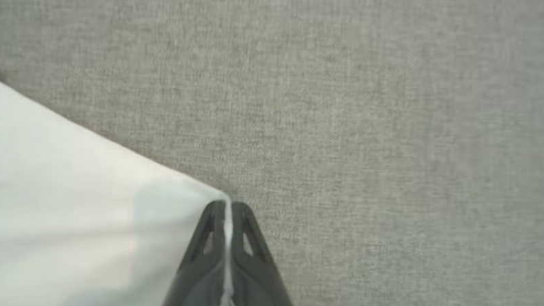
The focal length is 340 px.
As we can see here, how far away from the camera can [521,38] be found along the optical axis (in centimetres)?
17.0

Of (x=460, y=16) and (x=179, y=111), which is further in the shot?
(x=460, y=16)

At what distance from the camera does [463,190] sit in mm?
145

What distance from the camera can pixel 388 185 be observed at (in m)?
0.137

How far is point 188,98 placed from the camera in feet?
0.408

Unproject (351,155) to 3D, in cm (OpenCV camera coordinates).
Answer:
(3.0, 0.1, 13.6)

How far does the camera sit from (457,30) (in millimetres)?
161

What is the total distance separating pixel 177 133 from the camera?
0.395 feet

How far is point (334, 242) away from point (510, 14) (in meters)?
0.134

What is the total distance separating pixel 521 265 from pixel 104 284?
0.162 m

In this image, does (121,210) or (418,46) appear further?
(418,46)

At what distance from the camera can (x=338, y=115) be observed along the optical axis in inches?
5.43

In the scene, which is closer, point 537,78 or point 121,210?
point 121,210

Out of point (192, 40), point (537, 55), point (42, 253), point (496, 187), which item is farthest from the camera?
point (537, 55)

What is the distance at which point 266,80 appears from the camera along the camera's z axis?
0.437 ft

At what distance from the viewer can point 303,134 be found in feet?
0.434

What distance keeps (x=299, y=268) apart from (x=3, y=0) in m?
0.152

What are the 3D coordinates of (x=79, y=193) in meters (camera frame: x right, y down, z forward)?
(-0.065, 0.014, 0.105)

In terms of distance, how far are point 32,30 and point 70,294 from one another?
98 mm

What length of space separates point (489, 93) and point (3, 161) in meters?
0.192

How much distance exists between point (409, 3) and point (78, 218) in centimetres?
15.9

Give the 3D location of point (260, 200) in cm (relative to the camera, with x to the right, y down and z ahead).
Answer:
(-0.4, 1.7, 12.3)

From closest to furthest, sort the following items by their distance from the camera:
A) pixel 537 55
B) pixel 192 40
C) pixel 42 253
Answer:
1. pixel 42 253
2. pixel 192 40
3. pixel 537 55
